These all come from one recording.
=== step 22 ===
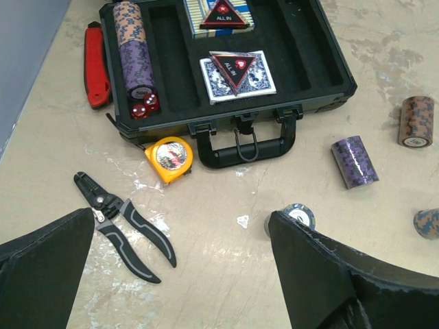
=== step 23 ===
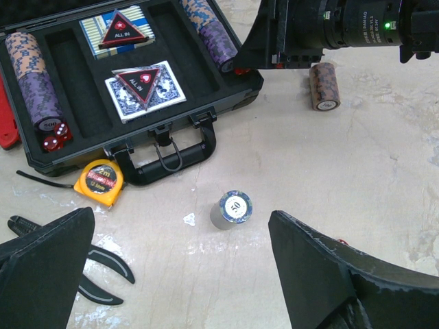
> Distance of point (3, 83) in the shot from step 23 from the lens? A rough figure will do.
Close to 391 mm.
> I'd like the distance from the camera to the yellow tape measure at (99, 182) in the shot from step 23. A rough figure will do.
It's 376 mm away.
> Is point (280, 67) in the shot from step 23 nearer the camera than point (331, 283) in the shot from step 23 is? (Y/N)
N
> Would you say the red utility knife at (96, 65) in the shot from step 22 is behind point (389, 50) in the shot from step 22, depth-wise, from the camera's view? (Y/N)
N
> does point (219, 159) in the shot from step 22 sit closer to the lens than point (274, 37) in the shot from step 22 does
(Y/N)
Y
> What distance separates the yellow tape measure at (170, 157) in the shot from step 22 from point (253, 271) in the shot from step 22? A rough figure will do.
approx 182 mm
